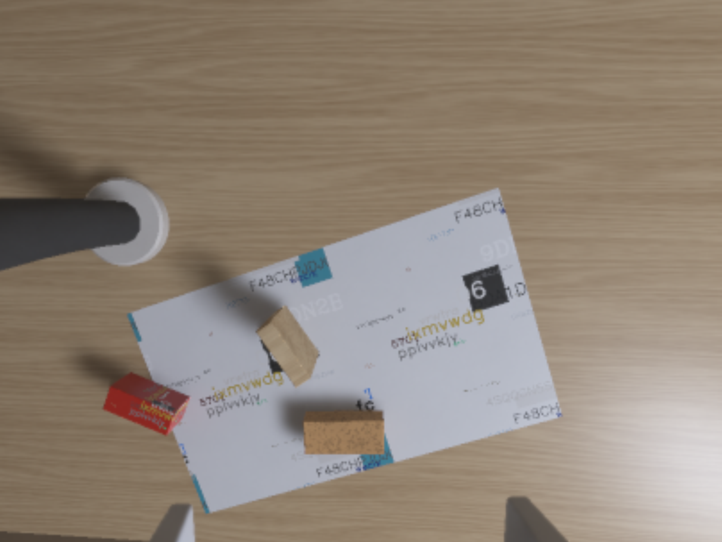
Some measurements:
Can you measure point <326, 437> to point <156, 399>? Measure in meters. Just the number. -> 0.183
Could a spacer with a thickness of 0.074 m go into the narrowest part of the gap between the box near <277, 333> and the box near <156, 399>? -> Yes.
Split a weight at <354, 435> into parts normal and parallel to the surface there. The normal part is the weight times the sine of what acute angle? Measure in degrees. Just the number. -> 90
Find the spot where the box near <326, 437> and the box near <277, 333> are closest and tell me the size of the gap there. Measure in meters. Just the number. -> 0.057
